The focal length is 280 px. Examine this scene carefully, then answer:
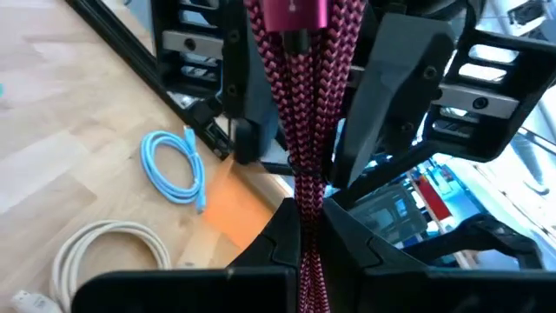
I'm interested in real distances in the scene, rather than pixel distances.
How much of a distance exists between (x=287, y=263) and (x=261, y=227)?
57.7 centimetres

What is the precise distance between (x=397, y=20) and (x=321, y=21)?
56 mm

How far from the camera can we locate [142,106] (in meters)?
0.531

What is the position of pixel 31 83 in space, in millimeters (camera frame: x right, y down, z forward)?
(-336, -102, 376)

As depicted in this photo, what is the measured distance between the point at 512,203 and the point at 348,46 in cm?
549.1

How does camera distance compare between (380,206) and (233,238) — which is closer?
(233,238)

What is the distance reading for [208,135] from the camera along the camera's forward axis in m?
0.636

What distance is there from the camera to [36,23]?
0.439m

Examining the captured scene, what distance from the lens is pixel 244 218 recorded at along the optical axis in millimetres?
590

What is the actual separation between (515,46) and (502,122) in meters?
0.034

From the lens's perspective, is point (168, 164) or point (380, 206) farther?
point (380, 206)

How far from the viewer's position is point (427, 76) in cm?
11.6

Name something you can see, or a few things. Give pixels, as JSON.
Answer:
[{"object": "cable", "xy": [306, 123]}]

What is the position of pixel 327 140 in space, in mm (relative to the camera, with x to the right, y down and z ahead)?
(15, -6, 89)

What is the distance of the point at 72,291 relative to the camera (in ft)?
0.868

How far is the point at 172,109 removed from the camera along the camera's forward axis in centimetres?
60.3

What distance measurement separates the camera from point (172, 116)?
59.5cm

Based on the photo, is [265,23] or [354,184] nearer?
[265,23]
